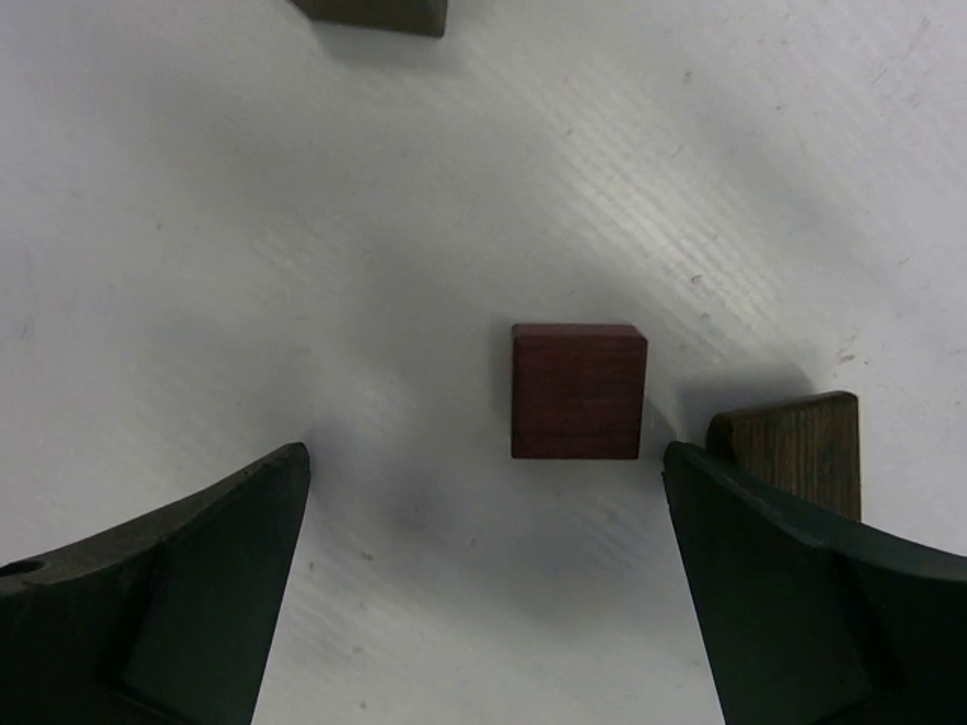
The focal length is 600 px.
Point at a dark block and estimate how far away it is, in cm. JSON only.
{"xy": [797, 446], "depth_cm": 13.1}
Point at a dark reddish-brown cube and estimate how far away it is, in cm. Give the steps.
Pixel: (579, 373)
Edge pixels: (579, 325), (579, 458)
Size in pixels = 458 − 325 = 133 px
Real size ≈ 3.0 cm
Distance = focal length × real size ÷ size in pixels = 600 × 3.0 ÷ 133 = 13.5 cm
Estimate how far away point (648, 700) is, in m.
0.172
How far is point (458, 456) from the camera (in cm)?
14.9
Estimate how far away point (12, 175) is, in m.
0.125
